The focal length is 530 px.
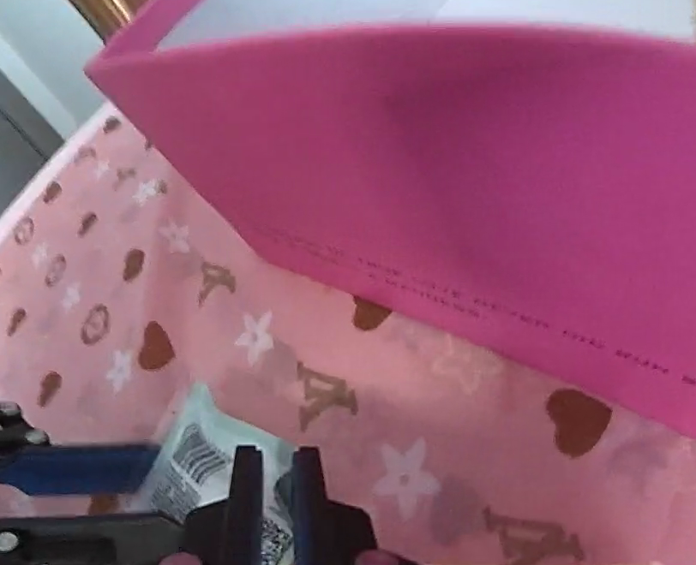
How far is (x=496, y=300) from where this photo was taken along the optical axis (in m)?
0.12

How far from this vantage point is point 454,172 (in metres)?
0.09

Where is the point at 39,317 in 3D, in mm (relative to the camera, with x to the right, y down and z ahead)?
(-170, 17, 258)

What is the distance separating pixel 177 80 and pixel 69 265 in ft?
0.68

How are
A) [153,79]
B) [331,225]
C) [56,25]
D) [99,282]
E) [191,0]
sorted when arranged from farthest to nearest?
[56,25]
[99,282]
[191,0]
[331,225]
[153,79]

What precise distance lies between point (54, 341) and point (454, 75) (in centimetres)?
24.2

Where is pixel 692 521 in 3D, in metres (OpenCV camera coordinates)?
(0.086, 0.054, 0.098)

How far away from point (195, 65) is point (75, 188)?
0.927ft

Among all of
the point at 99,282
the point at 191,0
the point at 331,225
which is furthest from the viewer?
the point at 99,282

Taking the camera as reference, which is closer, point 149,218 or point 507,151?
point 507,151

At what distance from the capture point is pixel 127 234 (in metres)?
0.27

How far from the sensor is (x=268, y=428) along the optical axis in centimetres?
16.2

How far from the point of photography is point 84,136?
39.5 centimetres

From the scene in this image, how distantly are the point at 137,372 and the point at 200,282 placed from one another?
46 millimetres

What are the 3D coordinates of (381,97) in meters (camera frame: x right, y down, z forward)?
(0.006, -0.029, 0.080)

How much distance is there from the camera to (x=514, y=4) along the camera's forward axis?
0.24m

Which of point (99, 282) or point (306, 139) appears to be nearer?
point (306, 139)

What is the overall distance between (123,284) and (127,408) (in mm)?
73

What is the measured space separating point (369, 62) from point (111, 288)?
20.9 centimetres

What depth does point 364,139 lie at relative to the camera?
9.4 cm

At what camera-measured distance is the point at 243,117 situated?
0.11 m

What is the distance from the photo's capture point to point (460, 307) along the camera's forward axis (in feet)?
0.44

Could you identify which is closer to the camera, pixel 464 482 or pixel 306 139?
pixel 306 139
